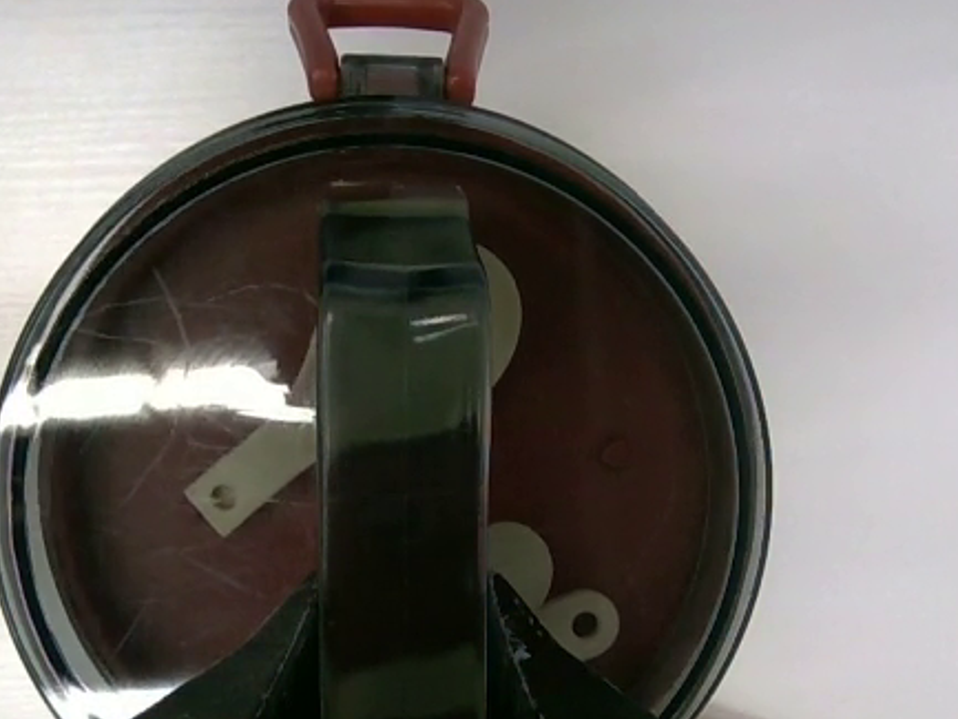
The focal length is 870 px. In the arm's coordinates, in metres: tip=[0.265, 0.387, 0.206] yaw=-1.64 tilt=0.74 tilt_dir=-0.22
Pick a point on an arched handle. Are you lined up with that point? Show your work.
Arched handle: at (436, 9)
Going straight down, the gripper lands at: (403, 589)
Error right in the image ~ 0.008 m
Error up in the image ~ 0.103 m
Image right, in the arm's axes = (cos(yaw), sin(yaw)) = (cos(-1.64), sin(-1.64)) = (-0.069, -0.998)
Image up, in the arm's axes = (-sin(yaw), cos(yaw)) = (0.998, -0.069)
Move = error right * image right + error up * image up = 0.008 * (-0.069, -0.998) + 0.103 * (0.998, -0.069) = (0.102, -0.015) m
Target = tip + move = (0.265, 0.387) + (0.102, -0.015) = (0.367, 0.372) m
Length of the move = sqrt(0.102**2 + (-0.015)**2) = 0.103 m
Lined up (within 0.02 m)? 0.103 >= 0.02, so no
